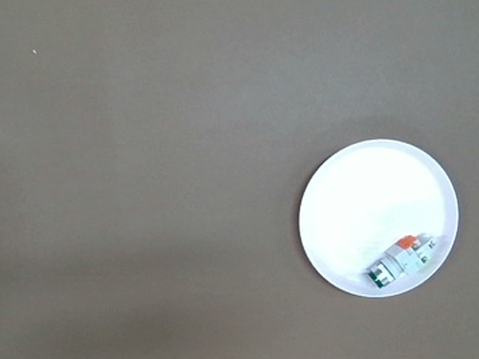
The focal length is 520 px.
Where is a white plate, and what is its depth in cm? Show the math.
Location: (378, 192)
Opposite edges: (300, 218), (458, 218)
Span in pixels = 458 - 300 = 158 px
True span ~ 18.4 cm
Distance from the camera = focal length * true span / span in pixels = 520 * 18.4 / 158 = 60.6 cm
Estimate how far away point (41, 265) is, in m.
0.64
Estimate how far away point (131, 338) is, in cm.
64.7
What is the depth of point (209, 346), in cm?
64.6
